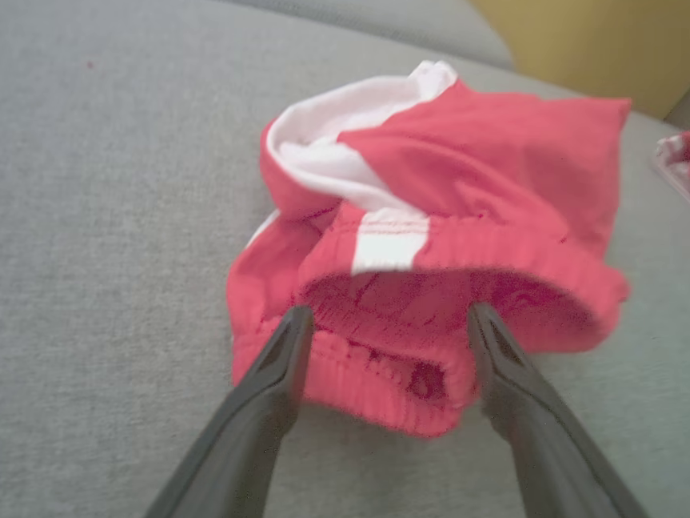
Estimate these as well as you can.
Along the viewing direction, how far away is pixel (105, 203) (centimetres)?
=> Around 16.0 cm.
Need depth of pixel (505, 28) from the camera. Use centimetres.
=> Around 71.1 cm.
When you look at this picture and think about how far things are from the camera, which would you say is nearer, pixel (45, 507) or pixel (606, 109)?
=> Pixel (45, 507).
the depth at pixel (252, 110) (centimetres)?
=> Around 22.1 cm.
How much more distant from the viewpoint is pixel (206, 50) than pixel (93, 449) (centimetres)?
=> Around 14.2 cm.
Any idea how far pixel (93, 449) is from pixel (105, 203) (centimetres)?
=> Around 9.1 cm.
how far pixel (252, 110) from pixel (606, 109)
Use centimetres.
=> Around 19.2 cm.
